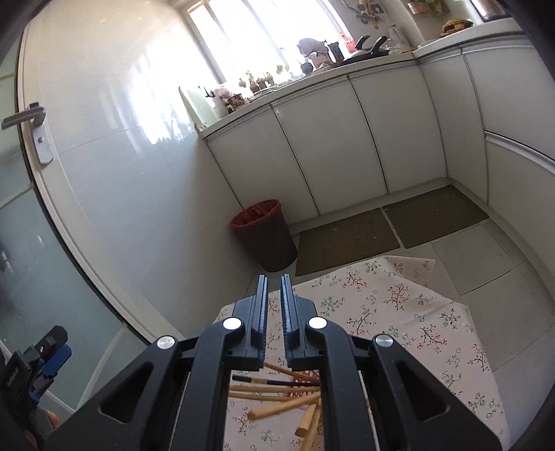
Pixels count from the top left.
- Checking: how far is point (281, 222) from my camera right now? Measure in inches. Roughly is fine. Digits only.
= 40
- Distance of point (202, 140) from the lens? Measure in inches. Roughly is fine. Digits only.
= 41
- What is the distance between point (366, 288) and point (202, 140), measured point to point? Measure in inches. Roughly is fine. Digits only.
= 41
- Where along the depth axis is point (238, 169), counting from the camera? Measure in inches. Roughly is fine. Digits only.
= 44
